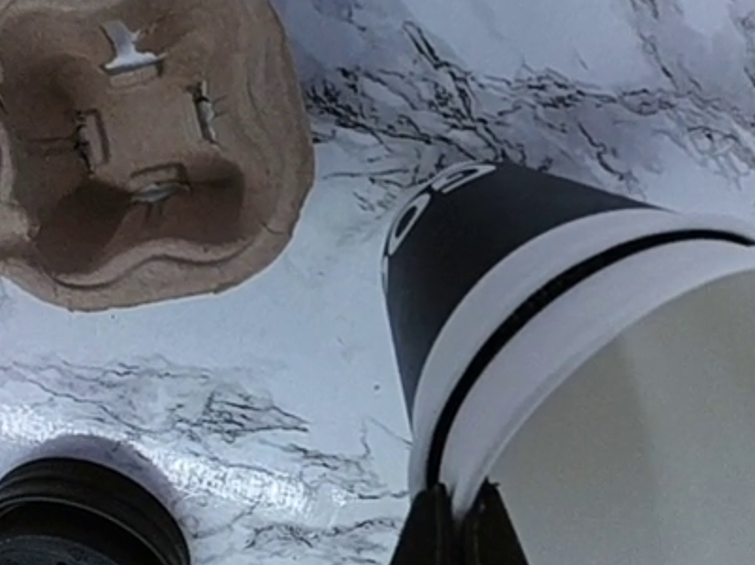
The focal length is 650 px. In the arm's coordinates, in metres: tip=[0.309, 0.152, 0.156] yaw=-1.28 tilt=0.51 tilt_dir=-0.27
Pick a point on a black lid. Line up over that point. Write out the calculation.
Black lid: pixel (76, 554)
Going straight down, the gripper lands at: (335, 320)
Gap right in the image ≈ -0.101 m
Gap up in the image ≈ -0.073 m
Image right, in the arm's axes = (cos(yaw), sin(yaw)) = (cos(-1.28), sin(-1.28)) = (0.287, -0.958)
Image up, in the arm's axes = (-sin(yaw), cos(yaw)) = (0.958, 0.287)
Move = gap right · image right + gap up · image up = -0.101 · (0.287, -0.958) + (-0.073) · (0.958, 0.287) = (-0.099, 0.076) m
Goal = tip + move = (0.309, 0.152) + (-0.099, 0.076) = (0.210, 0.228) m
Distance to move = √((-0.099)² + 0.076²) = 0.125 m
Lined up before the move (within 0.02 m)? 0.125 ≥ 0.02, so no
